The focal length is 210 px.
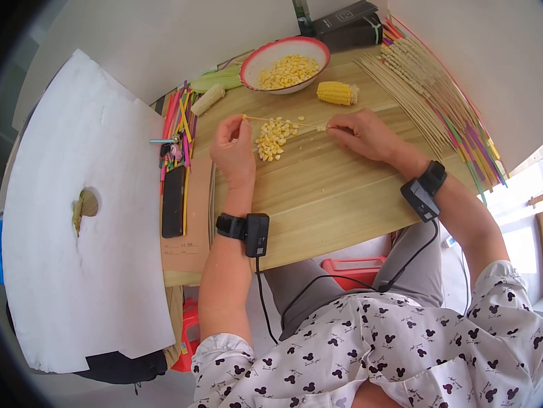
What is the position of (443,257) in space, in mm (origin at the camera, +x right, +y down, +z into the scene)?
(883, 288, 777)

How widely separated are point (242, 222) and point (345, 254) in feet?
2.70

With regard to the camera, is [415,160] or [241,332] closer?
[415,160]

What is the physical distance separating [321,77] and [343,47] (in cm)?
12.4

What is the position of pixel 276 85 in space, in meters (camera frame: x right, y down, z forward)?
(0.005, -0.277, 0.430)

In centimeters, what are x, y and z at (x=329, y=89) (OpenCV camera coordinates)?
(11.0, -22.9, 35.8)

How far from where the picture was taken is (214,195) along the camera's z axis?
0.43 m

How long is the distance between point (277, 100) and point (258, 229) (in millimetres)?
303

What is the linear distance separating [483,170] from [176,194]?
2.179ft

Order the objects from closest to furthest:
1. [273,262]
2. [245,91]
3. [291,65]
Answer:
[273,262] → [291,65] → [245,91]

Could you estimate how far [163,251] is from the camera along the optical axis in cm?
44.5

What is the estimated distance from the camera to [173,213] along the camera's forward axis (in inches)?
17.33

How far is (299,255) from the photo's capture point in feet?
1.13

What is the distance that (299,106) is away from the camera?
415 millimetres

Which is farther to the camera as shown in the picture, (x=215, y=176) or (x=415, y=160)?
(x=215, y=176)

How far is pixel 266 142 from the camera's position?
1.344 ft

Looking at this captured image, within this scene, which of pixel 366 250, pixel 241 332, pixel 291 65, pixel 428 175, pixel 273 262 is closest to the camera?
pixel 428 175

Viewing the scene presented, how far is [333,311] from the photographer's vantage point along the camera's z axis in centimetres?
31.6

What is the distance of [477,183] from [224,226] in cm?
47.8

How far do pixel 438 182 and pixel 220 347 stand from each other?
40.3cm

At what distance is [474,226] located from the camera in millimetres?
201

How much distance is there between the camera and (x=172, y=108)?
54.2 cm

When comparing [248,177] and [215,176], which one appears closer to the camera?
[248,177]
